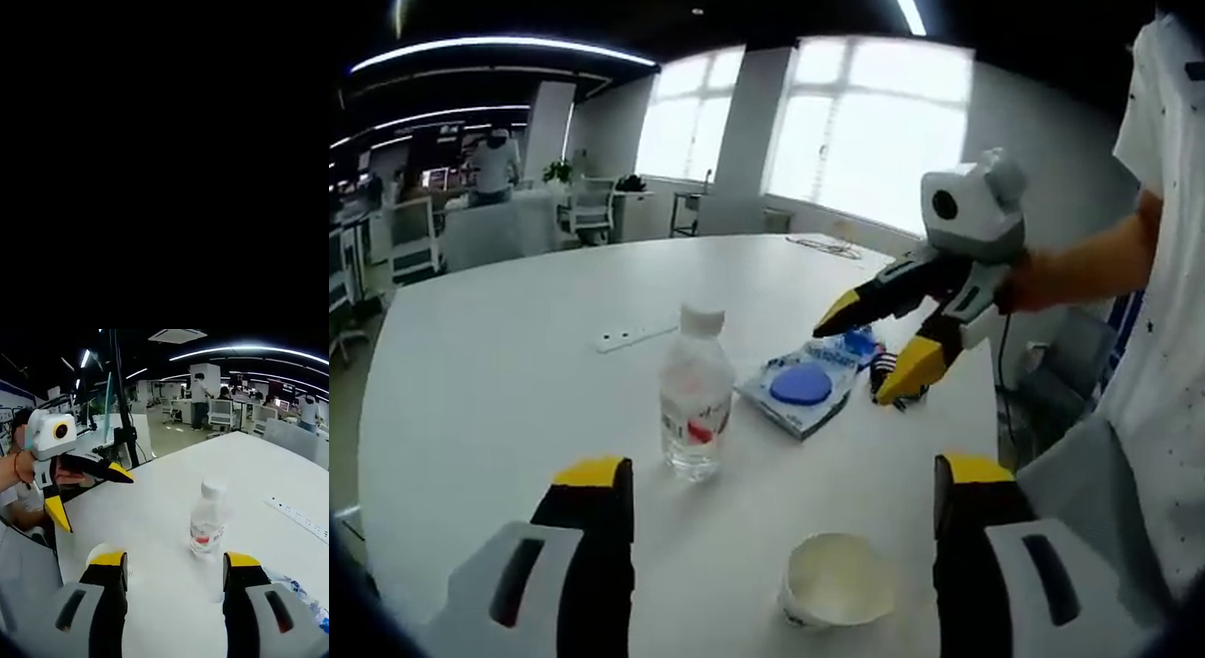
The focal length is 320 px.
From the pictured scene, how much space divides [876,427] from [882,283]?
0.237 m

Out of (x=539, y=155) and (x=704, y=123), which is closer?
(x=704, y=123)

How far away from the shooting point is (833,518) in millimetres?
261

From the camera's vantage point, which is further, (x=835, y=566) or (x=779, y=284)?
(x=779, y=284)

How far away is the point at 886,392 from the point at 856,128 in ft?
9.079

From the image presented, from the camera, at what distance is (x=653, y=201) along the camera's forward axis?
10.491 feet

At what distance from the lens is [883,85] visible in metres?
1.954

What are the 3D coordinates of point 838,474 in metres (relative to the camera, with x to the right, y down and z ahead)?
(0.075, 0.159, 0.314)

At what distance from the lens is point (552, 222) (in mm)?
873

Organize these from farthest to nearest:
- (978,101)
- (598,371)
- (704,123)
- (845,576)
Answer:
(704,123) > (978,101) > (598,371) > (845,576)

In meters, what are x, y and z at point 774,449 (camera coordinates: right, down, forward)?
(0.007, 0.134, 0.337)

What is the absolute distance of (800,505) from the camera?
0.272 meters

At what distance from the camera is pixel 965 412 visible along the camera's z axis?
1.479 feet

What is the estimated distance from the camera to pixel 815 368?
0.487m

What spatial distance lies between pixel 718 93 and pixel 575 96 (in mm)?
3791

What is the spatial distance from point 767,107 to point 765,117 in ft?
0.448

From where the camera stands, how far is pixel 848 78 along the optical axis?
6.897 feet

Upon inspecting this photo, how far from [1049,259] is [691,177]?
3842 millimetres

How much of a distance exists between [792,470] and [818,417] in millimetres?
91

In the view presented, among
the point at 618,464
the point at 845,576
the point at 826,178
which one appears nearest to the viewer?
the point at 618,464

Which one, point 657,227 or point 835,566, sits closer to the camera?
point 835,566

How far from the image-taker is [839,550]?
0.551 ft

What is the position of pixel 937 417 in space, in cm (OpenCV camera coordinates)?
(26.4, 14.0, 43.1)
